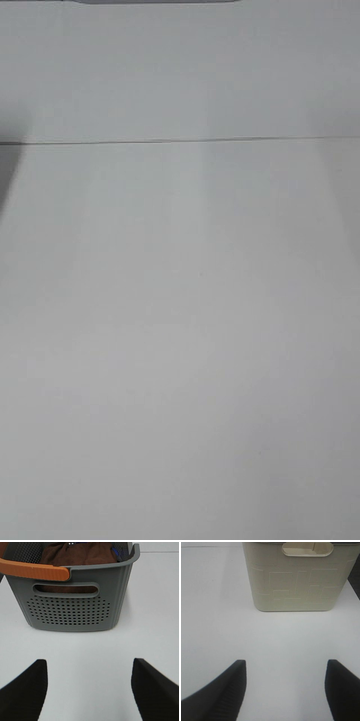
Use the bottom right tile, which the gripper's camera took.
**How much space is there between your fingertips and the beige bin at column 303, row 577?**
10.1 inches.

